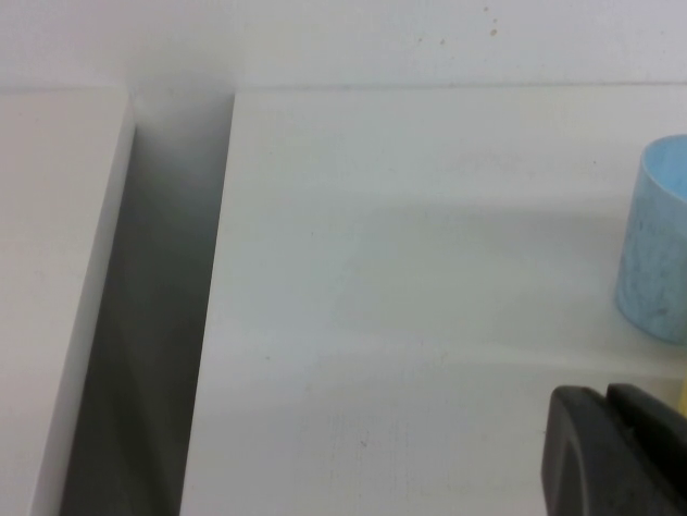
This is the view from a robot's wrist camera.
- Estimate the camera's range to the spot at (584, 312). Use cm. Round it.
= 36
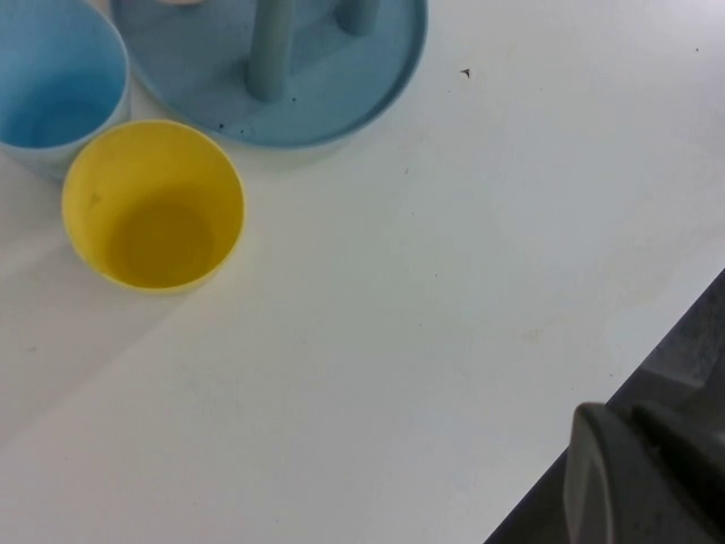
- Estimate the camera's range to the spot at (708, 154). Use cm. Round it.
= 46
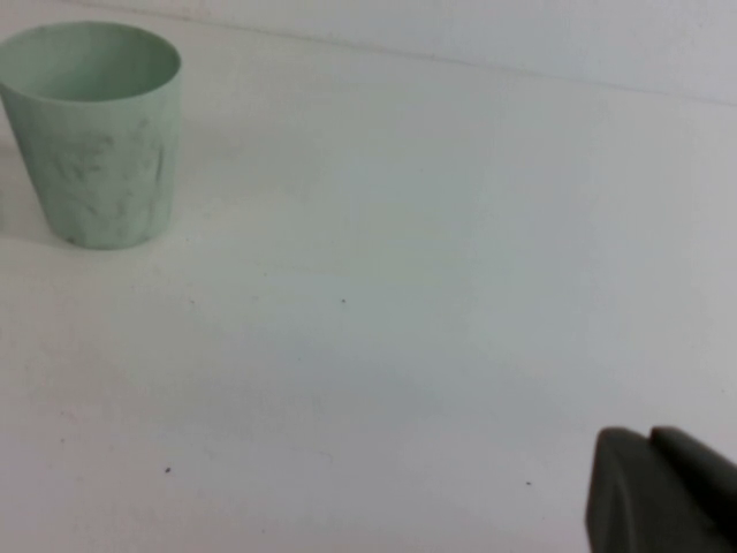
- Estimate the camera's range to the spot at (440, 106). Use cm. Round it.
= 52
